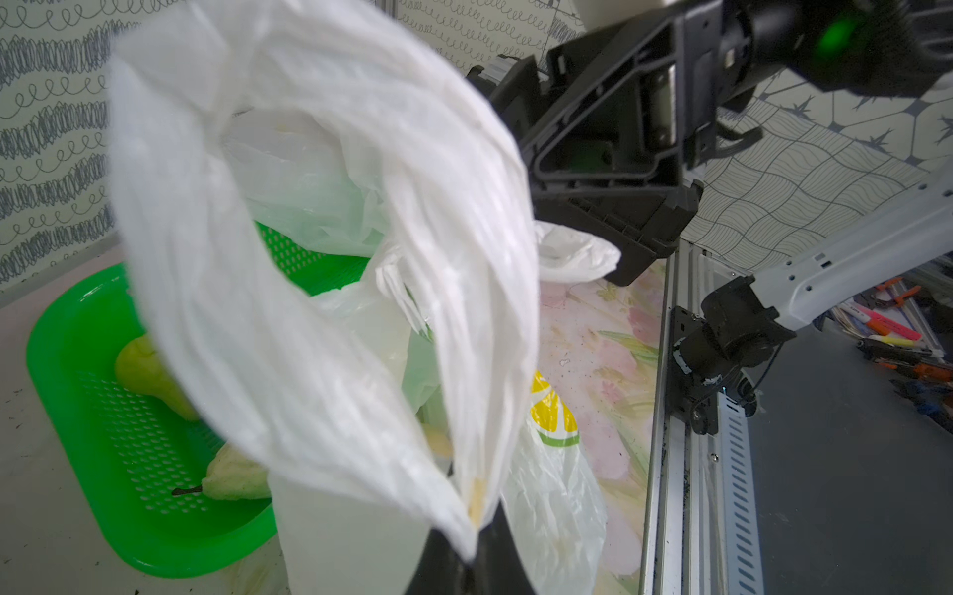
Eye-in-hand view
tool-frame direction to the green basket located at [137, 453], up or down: Down.
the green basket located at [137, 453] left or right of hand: Left.
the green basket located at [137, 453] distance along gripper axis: 0.11 metres.
